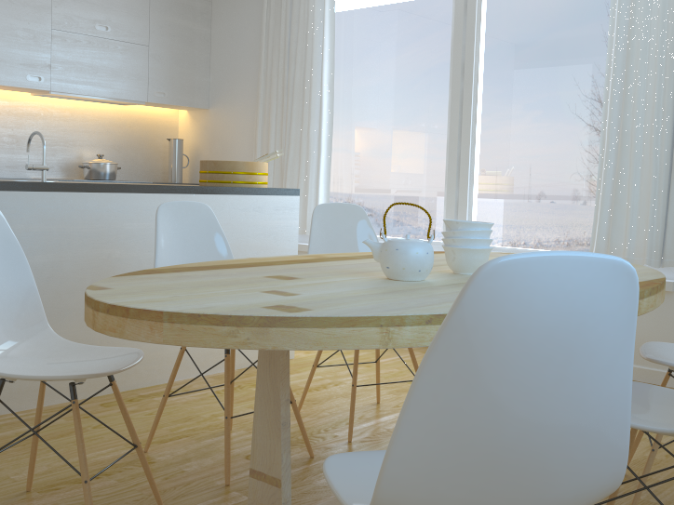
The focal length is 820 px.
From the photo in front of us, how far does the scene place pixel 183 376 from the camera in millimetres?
4027

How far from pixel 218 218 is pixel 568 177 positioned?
6.61 feet

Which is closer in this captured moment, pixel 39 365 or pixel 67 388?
pixel 39 365

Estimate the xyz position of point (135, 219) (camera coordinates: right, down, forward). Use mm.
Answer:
(-921, -149, 3733)

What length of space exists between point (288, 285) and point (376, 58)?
12.5ft

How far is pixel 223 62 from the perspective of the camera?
6.43 metres

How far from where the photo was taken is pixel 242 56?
6288 mm

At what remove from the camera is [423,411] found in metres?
1.15

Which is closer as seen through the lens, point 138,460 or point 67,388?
point 138,460

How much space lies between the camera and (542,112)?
4797mm

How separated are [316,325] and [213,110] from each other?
204 inches

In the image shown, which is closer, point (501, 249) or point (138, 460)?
point (138, 460)

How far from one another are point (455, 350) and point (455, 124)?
416cm

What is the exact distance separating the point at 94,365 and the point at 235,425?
1.12 meters

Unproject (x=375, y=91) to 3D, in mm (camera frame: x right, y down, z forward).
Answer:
(261, -1093, 5579)

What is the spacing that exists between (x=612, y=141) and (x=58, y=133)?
387 cm

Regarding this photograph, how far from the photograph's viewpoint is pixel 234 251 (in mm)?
4209

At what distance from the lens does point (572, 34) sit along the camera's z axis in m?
4.66

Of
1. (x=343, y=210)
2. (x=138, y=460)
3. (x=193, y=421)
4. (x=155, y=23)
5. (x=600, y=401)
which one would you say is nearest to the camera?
(x=600, y=401)

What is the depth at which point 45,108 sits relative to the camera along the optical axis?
5902mm

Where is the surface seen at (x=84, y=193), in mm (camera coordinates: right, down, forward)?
(-1092, -253, 3519)

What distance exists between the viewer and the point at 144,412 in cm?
344

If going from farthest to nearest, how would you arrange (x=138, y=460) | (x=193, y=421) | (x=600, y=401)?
(x=193, y=421)
(x=138, y=460)
(x=600, y=401)
